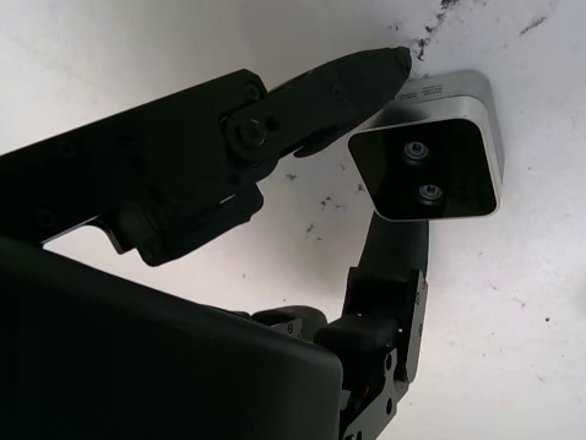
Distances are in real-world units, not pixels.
The vector from the spot at pixel (115, 5) to the spot at pixel (352, 82) has a length of 10.3 cm.
The depth of the spot at pixel (115, 5) is 16.7 cm.
When the spot at pixel (581, 6) and the spot at pixel (337, 242) are compared by camera distance, the farther is the spot at pixel (337, 242).
The distance between the lens and the spot at pixel (548, 75) is 13.5 cm.
The camera is separated from the spot at pixel (352, 82) by 11.0 cm.
